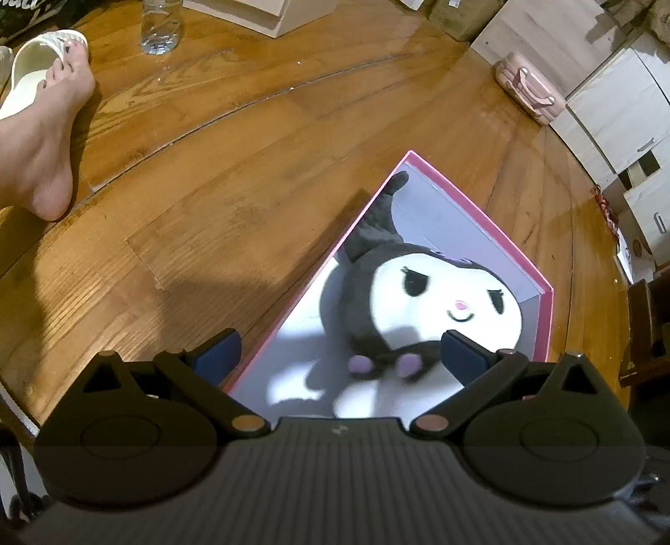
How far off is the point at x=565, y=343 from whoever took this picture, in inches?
~16.5 in

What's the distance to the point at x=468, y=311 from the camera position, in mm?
~180 mm

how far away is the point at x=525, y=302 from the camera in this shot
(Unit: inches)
~10.8 in

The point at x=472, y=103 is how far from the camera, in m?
~0.650 m

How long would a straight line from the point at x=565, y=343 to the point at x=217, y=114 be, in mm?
~619 mm

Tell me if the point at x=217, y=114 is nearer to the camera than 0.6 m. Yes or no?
yes

